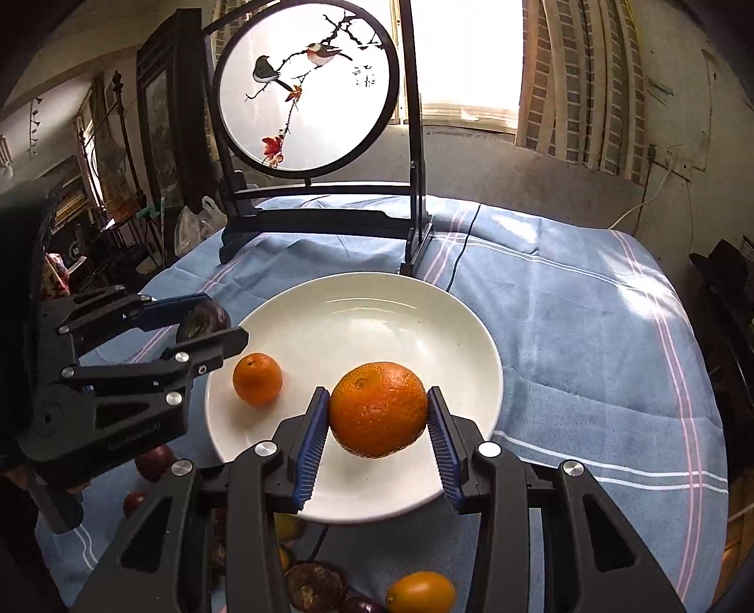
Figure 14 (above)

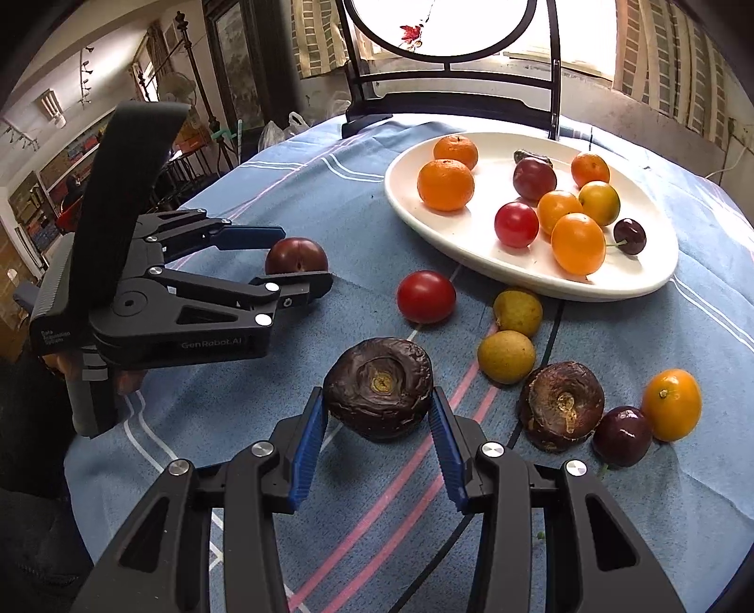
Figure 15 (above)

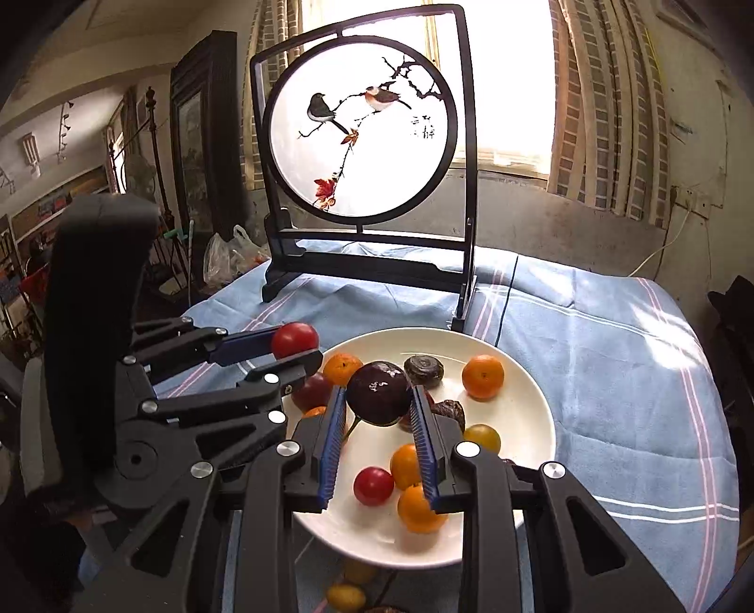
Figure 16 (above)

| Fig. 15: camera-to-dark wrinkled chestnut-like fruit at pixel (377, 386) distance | 11 cm. |
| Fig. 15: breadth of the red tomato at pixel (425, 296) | 3 cm. |
